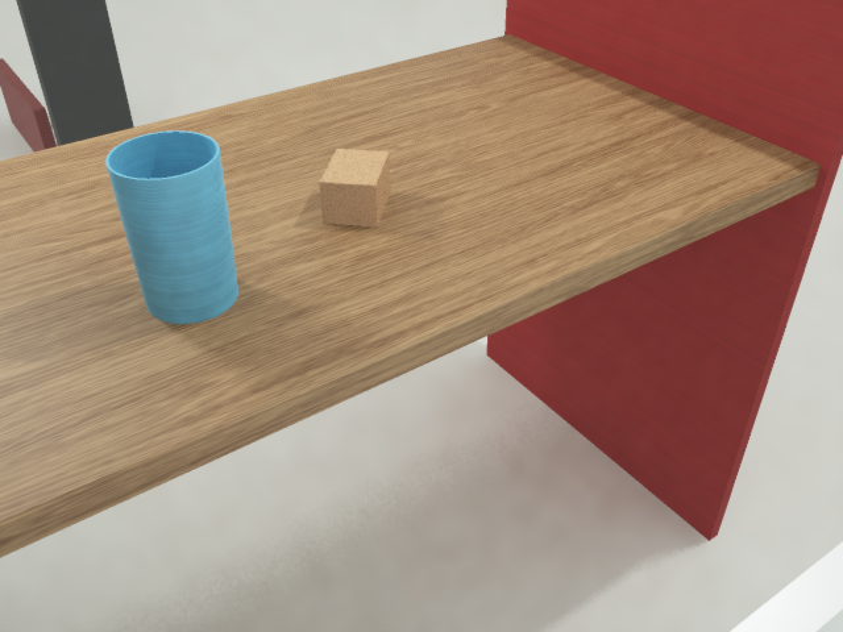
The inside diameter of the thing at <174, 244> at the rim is 3.2 inches.
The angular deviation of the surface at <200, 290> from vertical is 2 degrees.
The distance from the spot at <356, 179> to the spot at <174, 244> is 8.4 inches.
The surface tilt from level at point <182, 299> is 88 degrees.
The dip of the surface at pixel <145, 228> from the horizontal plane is 88 degrees.
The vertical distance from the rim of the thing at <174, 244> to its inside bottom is 5.2 inches.
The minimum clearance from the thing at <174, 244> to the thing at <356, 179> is 4.7 inches.
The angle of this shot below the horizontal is 37 degrees.
